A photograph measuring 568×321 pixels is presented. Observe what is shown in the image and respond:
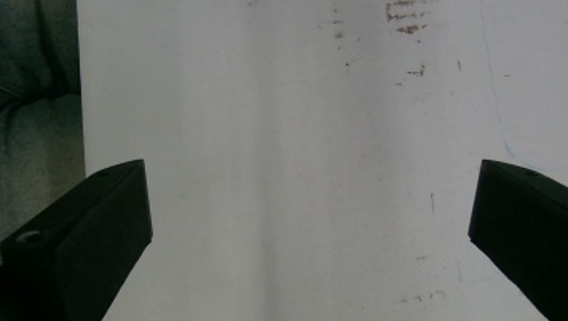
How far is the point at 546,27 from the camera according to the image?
10.84 inches

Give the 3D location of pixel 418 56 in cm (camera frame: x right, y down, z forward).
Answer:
(10.2, -7.9, 26.2)

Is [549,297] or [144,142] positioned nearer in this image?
[549,297]

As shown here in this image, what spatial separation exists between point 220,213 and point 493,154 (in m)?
0.206

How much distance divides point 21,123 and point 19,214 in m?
0.092

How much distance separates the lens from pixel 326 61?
254mm

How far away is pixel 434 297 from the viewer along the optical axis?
247mm

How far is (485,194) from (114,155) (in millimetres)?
221

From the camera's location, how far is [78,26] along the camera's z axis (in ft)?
0.782

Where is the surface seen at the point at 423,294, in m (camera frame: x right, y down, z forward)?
(0.098, 0.094, 0.247)

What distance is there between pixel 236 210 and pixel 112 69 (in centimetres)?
13.1

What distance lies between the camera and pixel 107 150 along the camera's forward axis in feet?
0.766

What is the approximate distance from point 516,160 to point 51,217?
11.64 inches

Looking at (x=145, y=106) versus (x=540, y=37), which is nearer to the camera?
(x=145, y=106)

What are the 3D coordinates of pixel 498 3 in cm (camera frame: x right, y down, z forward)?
(17.0, -12.4, 27.3)

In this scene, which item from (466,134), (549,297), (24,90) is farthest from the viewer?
(24,90)

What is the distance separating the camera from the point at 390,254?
247 mm

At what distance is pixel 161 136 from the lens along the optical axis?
9.36 inches

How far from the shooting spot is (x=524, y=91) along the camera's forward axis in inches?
10.57

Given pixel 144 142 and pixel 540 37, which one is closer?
pixel 144 142

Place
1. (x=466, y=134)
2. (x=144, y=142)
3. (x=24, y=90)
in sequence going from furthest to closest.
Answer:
1. (x=24, y=90)
2. (x=466, y=134)
3. (x=144, y=142)

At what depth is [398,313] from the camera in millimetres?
244

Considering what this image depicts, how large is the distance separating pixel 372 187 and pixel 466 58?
126 mm
